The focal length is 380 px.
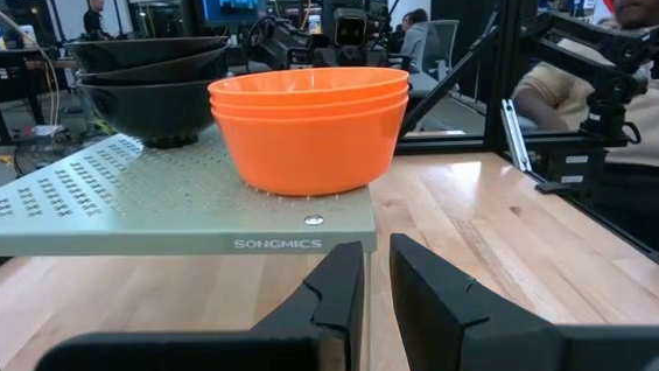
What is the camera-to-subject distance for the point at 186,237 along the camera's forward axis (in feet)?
0.596

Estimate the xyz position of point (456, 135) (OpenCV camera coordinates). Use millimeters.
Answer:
(281, -109, 827)

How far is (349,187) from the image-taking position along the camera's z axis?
0.211 meters

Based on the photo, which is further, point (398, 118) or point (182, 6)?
point (182, 6)

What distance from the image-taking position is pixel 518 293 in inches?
14.77

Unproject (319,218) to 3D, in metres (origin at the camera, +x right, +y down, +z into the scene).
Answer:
(-0.005, 0.016, 0.184)

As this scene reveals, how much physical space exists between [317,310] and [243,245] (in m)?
0.120

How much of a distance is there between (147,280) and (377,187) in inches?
14.47

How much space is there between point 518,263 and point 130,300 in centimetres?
41.4

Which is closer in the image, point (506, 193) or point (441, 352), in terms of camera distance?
point (441, 352)

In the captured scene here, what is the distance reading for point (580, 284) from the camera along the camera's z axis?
1.264ft

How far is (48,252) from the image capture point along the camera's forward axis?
188 mm

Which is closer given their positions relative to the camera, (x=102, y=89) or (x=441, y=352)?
(x=441, y=352)

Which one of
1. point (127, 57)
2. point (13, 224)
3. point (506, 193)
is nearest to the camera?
point (13, 224)

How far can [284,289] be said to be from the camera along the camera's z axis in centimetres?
38.8

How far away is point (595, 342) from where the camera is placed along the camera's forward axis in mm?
35

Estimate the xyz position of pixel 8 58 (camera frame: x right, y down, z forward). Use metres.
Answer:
(-3.057, -1.207, 3.598)

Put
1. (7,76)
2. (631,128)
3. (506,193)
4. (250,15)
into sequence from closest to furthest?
(506,193), (631,128), (250,15), (7,76)

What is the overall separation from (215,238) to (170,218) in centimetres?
3.1

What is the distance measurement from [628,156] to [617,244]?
499 mm

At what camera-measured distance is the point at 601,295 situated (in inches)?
14.46

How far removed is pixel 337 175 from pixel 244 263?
271mm

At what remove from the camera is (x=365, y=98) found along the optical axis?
7.50 inches
